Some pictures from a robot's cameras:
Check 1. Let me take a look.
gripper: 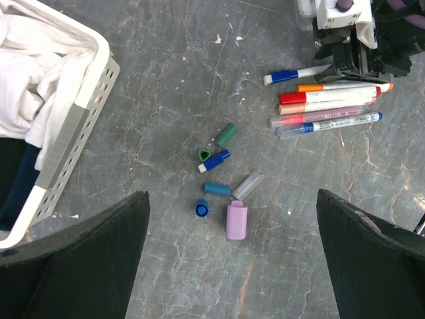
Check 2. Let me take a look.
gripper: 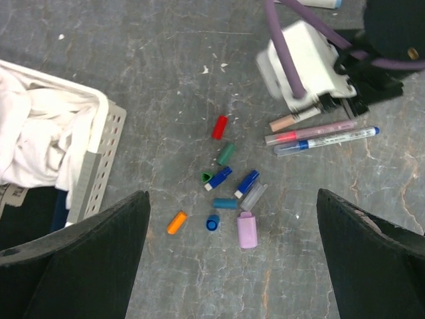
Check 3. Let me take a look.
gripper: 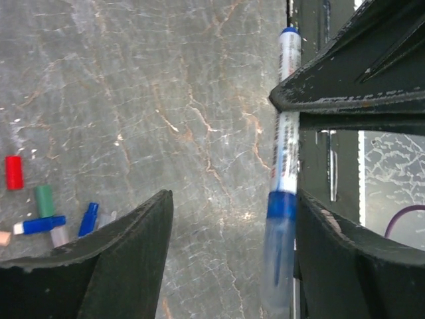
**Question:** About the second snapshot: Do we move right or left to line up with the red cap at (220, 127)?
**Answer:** left

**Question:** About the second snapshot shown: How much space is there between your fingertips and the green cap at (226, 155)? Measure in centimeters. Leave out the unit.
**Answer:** 22.4

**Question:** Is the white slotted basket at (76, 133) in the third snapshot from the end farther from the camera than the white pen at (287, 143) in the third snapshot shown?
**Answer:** Yes.

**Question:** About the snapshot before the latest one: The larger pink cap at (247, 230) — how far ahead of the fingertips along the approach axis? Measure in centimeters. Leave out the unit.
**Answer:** 8.2

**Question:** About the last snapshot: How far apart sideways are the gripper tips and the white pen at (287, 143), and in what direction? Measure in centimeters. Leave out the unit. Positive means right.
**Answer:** 2.4

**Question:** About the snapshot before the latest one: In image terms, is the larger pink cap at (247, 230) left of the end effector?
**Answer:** No.

